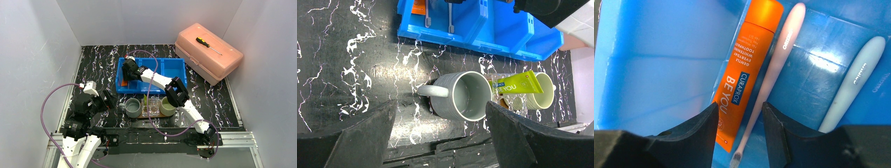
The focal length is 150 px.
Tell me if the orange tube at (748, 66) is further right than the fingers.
Yes.
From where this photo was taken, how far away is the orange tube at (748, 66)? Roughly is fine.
Approximately 129 mm.
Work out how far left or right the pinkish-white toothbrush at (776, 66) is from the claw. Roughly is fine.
Estimate: 39 mm right.
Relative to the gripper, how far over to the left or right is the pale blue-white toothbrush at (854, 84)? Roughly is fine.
About 100 mm right, I think.
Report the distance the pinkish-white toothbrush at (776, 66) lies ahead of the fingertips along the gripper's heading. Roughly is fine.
Approx. 21 mm.
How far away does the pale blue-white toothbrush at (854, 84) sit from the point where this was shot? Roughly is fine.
I'd say 124 mm.
